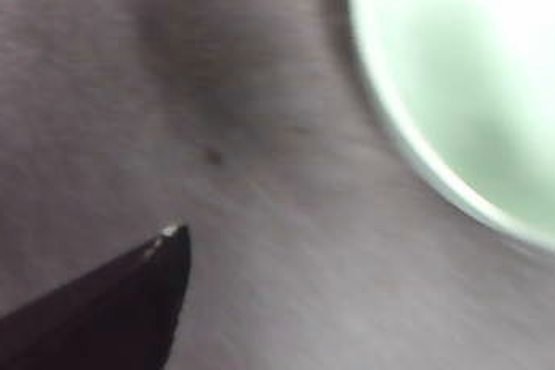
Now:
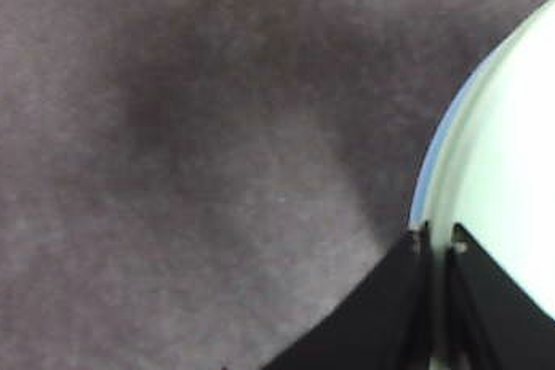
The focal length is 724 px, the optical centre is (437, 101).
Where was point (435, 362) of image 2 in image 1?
on the gripper
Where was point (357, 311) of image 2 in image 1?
on the gripper
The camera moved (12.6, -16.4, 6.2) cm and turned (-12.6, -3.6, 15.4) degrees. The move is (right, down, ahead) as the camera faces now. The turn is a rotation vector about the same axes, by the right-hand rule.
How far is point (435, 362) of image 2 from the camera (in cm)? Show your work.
In image 1: it moves with the camera, so can't triangulate
Estimated depth: about 12.1 cm
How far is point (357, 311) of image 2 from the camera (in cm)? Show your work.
In image 1: it moves with the camera, so can't triangulate
Estimated depth: about 9.7 cm
